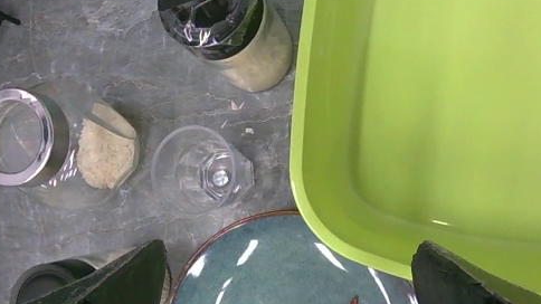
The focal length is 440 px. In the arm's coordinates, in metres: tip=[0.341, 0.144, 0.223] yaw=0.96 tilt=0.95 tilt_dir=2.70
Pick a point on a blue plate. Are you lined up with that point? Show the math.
Blue plate: pixel (264, 281)
Where the gripper would land if lowered vertically: (334, 237)
Offset right in the picture: about -0.067 m
Offset up in the picture: about -0.038 m
Picture right, in the arm's axes = (cos(yaw), sin(yaw)) = (cos(0.96), sin(0.96)) = (0.574, 0.819)
Picture up, in the arm's axes = (-sin(yaw), cos(yaw)) = (-0.819, 0.574)
Move = offset right * picture right + offset up * picture up = -0.067 * (0.574, 0.819) + (-0.038) * (-0.819, 0.574) = (-0.007, -0.077) m
Goal = tip + move = (0.341, 0.144) + (-0.007, -0.077) = (0.334, 0.067) m
Distance to move = sqrt((-0.007)^2 + (-0.077)^2) = 0.077 m
Lined up (within 0.02 m)? 0.077 >= 0.02, so no
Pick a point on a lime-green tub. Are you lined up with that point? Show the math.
Lime-green tub: pixel (472, 114)
Where the gripper would land if lowered vertically: (334, 237)
Offset right in the picture: about 0.096 m
Offset up in the picture: about 0.090 m
Picture right, in the arm's axes = (cos(yaw), sin(yaw)) = (cos(0.96), sin(0.96)) = (0.574, 0.819)
Picture up, in the arm's axes = (-sin(yaw), cos(yaw)) = (-0.819, 0.574)
Move = offset right * picture right + offset up * picture up = 0.096 * (0.574, 0.819) + 0.090 * (-0.819, 0.574) = (-0.019, 0.130) m
Goal = tip + move = (0.341, 0.144) + (-0.019, 0.130) = (0.322, 0.274) m
Distance to move = sqrt((-0.019)^2 + 0.130^2) = 0.131 m
Lined up (within 0.02 m)? 0.131 >= 0.02, so no
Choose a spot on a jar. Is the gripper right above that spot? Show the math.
Jar: pixel (50, 141)
Where the gripper would land if lowered vertically: (334, 237)
Offset right in the picture: about -0.186 m
Offset up in the picture: about 0.065 m
Picture right, in the arm's axes = (cos(yaw), sin(yaw)) = (cos(0.96), sin(0.96)) = (0.574, 0.819)
Picture up, in the arm's axes = (-sin(yaw), cos(yaw)) = (-0.819, 0.574)
Move = offset right * picture right + offset up * picture up = -0.186 * (0.574, 0.819) + 0.065 * (-0.819, 0.574) = (-0.160, -0.115) m
Goal = tip + move = (0.341, 0.144) + (-0.160, -0.115) = (0.181, 0.029) m
Distance to move = sqrt((-0.160)^2 + (-0.115)^2) = 0.197 m
Lined up (within 0.02 m)? 0.197 >= 0.02, so no
